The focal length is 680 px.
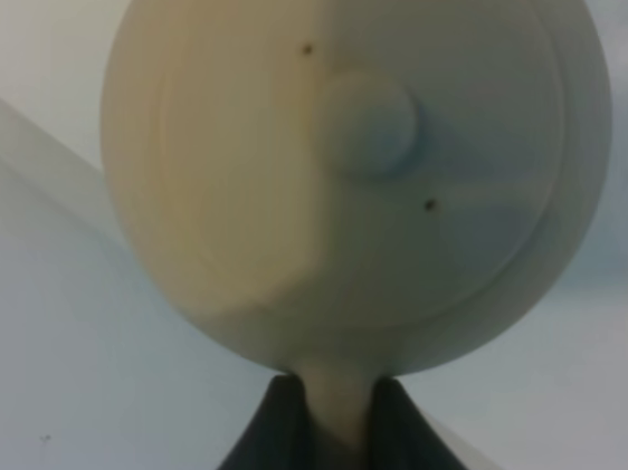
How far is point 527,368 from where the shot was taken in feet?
0.906

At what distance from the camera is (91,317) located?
324mm

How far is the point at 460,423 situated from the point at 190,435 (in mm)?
132

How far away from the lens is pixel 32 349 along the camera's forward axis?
328mm

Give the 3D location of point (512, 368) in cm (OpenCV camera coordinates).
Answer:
(8.1, 5.5, 28.2)

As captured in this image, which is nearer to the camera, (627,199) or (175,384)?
(627,199)

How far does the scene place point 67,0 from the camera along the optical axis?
26.7 cm

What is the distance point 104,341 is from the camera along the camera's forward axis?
325 millimetres

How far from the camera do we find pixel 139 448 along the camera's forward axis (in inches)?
13.08

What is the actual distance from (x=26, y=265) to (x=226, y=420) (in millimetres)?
121

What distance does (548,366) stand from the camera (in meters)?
0.268

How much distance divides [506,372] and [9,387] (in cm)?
23.3

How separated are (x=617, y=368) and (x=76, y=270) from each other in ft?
0.771

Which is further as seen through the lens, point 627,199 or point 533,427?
point 533,427

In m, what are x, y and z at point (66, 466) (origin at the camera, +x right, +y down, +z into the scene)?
(-0.121, 0.113, 0.336)

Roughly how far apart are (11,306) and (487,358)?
0.221 metres

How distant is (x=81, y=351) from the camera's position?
327mm

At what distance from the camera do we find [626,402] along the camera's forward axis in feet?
0.844

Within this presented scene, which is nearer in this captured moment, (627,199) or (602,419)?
(627,199)

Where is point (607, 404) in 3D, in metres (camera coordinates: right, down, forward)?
(0.113, 0.065, 0.265)

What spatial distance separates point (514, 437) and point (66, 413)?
213 millimetres
